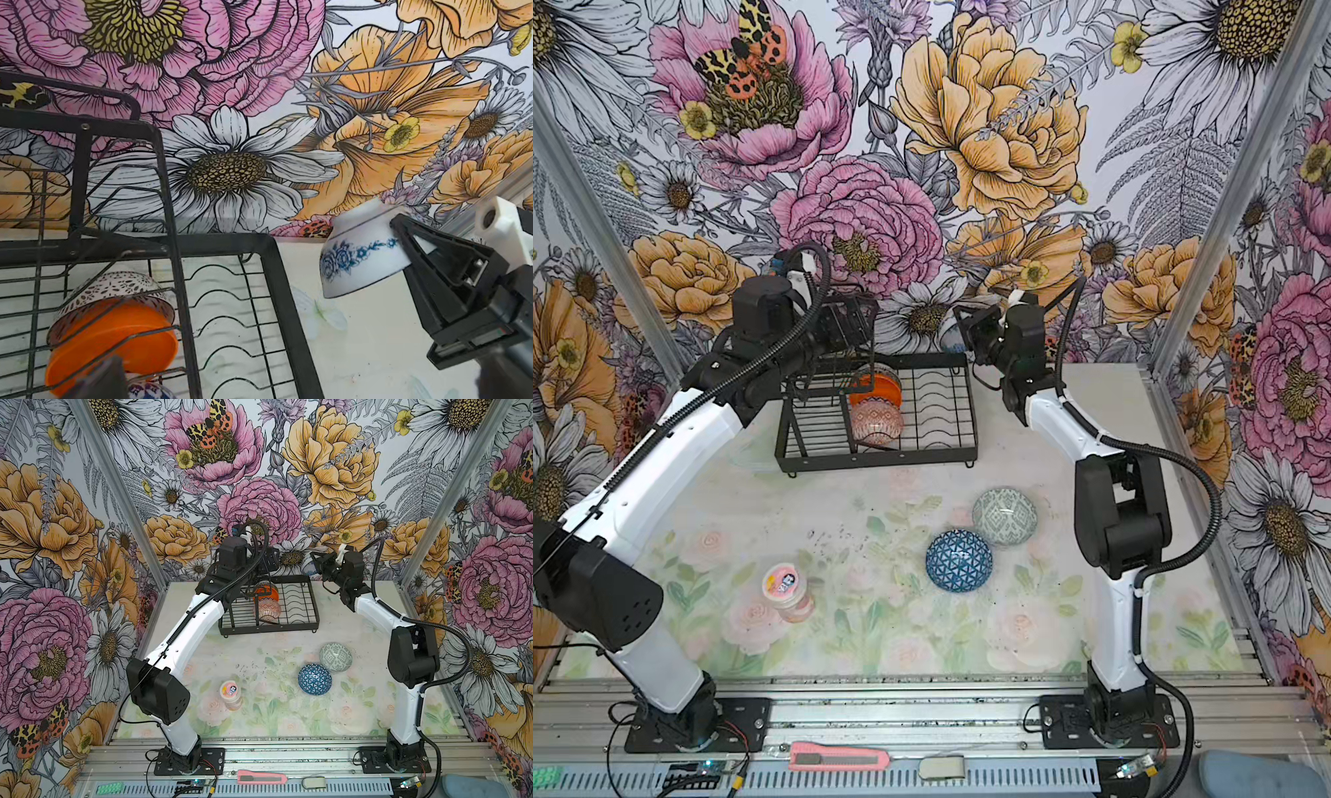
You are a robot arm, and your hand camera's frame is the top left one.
Q: Distance from the end of the fingers to the white bowl at (x=354, y=259), please. In m, please. Return JSON.
A: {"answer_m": 0.198}
